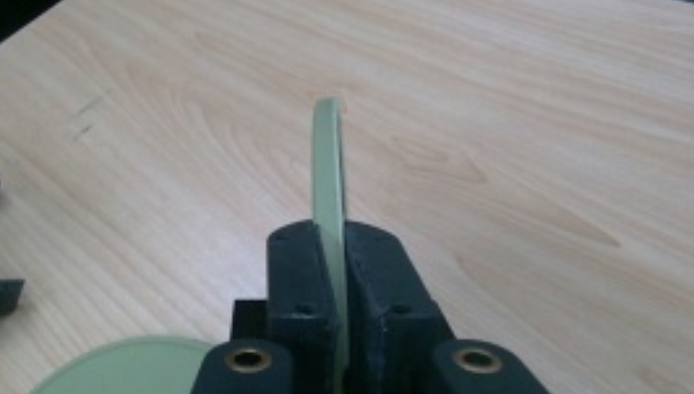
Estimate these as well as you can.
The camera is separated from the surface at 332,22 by 425 mm.
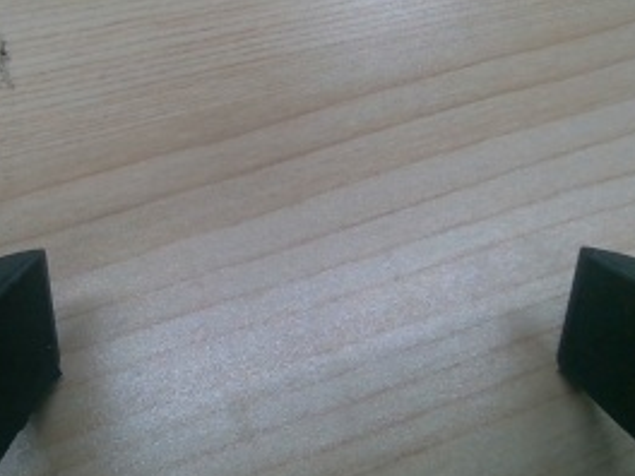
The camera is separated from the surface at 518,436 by 98 mm.
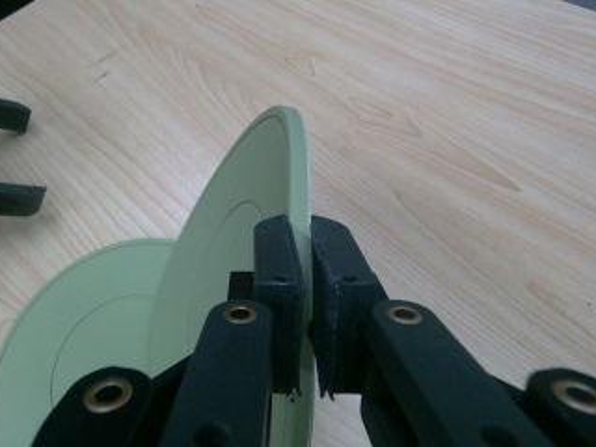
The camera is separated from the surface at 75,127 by 316 mm.
